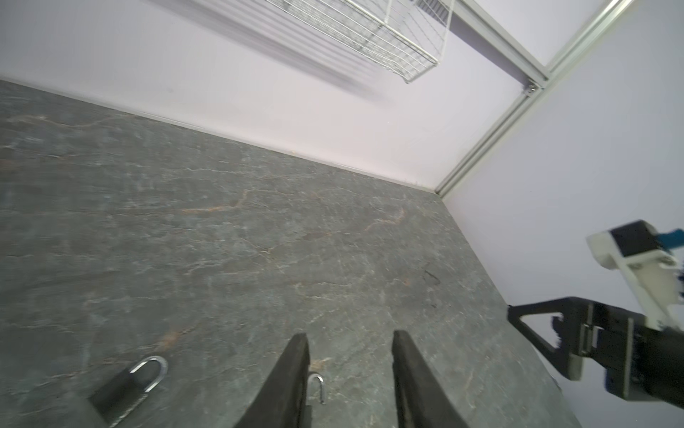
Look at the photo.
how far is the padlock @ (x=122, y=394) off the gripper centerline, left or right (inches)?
7.8 inches to the left, more or less.
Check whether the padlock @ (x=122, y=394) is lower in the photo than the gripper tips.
Yes.
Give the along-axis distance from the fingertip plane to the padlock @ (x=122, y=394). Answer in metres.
Approx. 0.063 metres.
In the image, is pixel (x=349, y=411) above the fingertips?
No.
